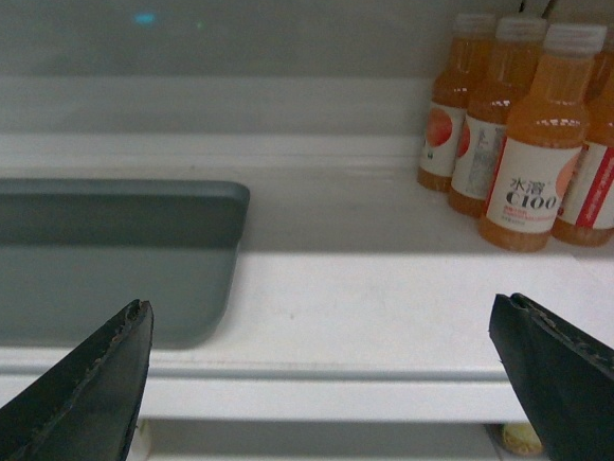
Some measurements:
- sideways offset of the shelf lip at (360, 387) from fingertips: Right 4.0 centimetres.
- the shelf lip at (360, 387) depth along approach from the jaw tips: 10.7 centimetres.
